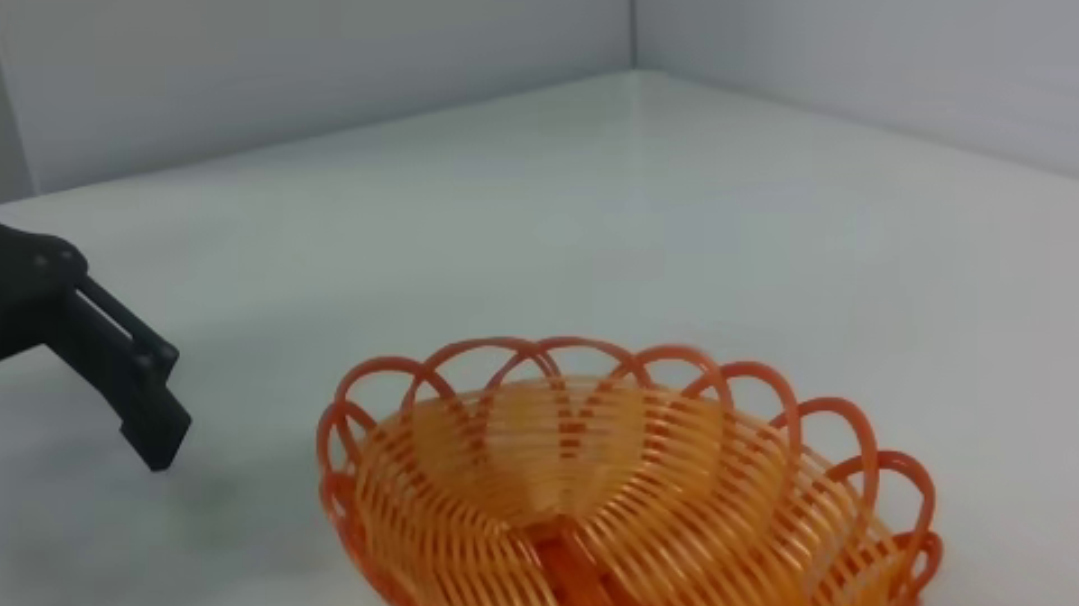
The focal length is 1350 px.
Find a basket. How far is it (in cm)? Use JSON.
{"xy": [629, 539], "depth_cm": 34.8}
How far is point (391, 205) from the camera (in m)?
0.685
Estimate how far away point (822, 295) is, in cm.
50.3
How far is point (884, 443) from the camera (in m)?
0.395
